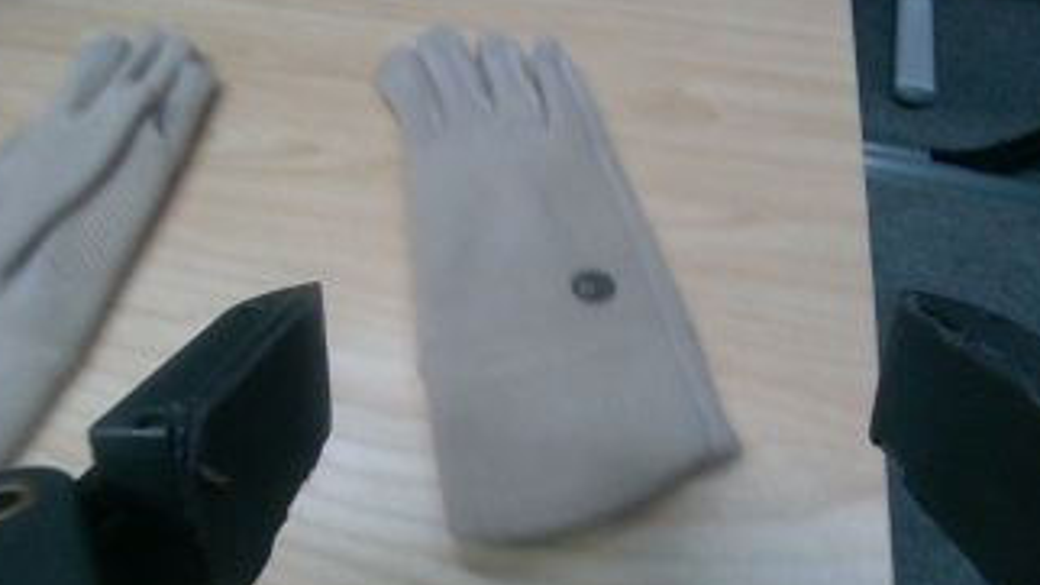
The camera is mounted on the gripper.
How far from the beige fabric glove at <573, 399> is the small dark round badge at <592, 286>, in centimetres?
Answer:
4.3 centimetres
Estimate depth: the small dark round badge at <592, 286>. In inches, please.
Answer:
9.2 inches
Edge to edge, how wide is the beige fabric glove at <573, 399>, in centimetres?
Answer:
8.9 centimetres
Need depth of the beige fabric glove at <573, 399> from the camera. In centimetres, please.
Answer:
20.7 centimetres
